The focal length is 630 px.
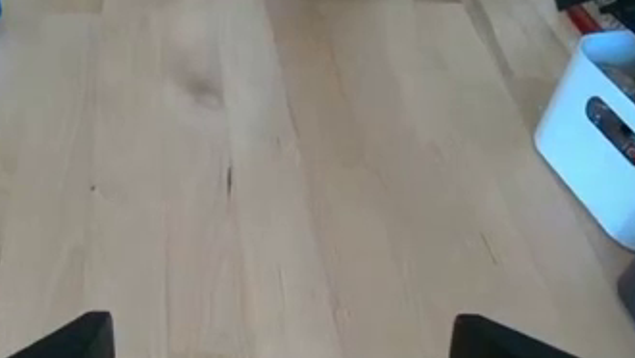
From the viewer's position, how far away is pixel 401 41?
561 mm

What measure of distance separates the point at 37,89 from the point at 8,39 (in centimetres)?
6.2

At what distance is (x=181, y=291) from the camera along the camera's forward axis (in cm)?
34.5

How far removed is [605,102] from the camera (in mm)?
434

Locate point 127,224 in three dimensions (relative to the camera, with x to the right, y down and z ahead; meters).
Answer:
(-0.115, 0.027, 0.367)

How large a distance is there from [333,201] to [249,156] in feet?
0.21

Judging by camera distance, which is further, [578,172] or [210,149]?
[578,172]

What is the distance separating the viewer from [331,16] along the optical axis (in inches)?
22.32

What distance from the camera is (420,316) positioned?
371 mm

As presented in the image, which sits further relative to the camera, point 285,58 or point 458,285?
point 285,58

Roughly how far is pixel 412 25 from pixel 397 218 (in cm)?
22.9

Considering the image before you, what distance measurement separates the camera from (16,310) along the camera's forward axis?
0.31 metres

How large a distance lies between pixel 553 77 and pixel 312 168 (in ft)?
0.83

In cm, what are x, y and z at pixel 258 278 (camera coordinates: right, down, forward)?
(-3.5, 5.8, 36.3)

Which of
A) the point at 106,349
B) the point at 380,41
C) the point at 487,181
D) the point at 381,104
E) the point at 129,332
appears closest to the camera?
the point at 106,349

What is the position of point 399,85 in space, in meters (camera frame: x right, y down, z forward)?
(0.062, -0.073, 0.518)

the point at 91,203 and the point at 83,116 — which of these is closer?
the point at 91,203

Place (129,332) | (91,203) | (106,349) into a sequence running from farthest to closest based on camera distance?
(91,203)
(129,332)
(106,349)

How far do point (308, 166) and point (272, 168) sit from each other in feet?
0.09

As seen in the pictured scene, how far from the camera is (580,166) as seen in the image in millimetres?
462

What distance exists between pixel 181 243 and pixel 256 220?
0.169 feet

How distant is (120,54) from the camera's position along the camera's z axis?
1.549ft

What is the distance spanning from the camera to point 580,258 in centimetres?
43.1
